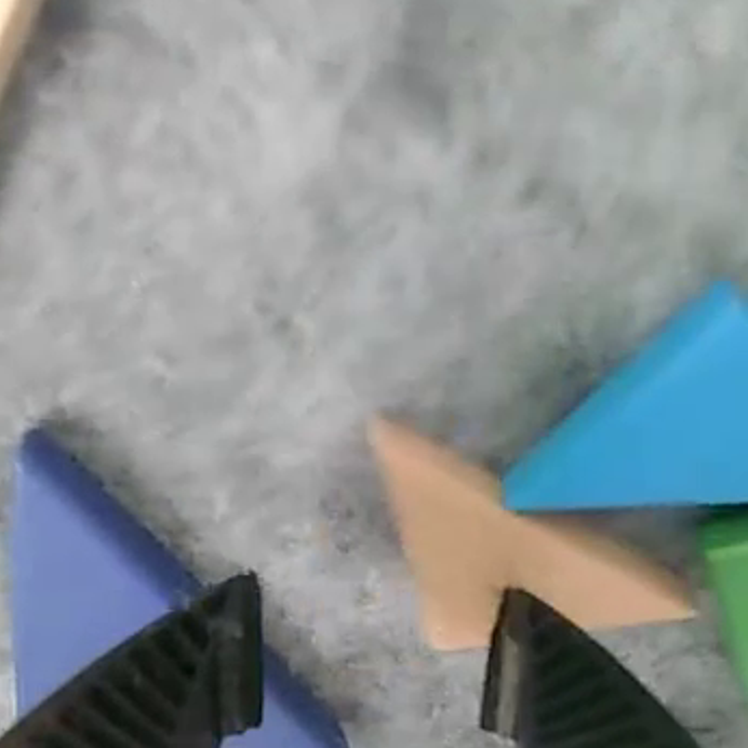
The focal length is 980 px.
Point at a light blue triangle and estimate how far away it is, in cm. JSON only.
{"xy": [714, 422], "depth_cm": 10.4}
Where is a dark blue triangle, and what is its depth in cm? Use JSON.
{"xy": [78, 573], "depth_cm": 12.5}
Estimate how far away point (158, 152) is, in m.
0.104
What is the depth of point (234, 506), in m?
0.127
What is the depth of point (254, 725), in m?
0.115
